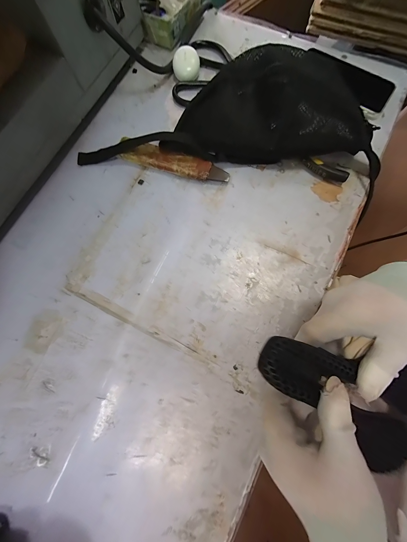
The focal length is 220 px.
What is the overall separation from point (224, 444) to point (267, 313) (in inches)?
6.58

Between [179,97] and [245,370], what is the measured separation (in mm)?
453

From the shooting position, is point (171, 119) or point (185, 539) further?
point (171, 119)

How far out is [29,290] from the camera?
1.019 ft

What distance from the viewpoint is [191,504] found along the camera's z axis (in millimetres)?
250

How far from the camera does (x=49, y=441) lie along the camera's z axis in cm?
26.9

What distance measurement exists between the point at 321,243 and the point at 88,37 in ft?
1.479

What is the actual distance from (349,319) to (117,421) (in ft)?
0.958

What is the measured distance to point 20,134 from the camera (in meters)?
0.317

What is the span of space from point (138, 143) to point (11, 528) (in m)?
0.513

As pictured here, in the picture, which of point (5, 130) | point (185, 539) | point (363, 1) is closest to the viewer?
point (185, 539)

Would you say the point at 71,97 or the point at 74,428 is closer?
the point at 74,428

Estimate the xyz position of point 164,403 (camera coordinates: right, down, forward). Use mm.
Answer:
(-50, 169, 275)

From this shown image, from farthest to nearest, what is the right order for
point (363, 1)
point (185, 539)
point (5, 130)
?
point (363, 1)
point (5, 130)
point (185, 539)

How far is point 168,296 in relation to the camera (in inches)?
11.97

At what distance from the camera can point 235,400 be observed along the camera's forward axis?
273 mm

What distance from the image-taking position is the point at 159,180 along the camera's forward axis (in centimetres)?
35.0

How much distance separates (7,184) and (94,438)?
372mm

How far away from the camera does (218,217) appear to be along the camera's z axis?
1.075 ft

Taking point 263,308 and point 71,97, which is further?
point 71,97

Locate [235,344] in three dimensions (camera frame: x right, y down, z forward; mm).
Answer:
(42, 98, 288)

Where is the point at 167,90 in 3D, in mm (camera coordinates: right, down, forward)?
(-64, -323, 386)

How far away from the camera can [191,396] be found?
0.275m
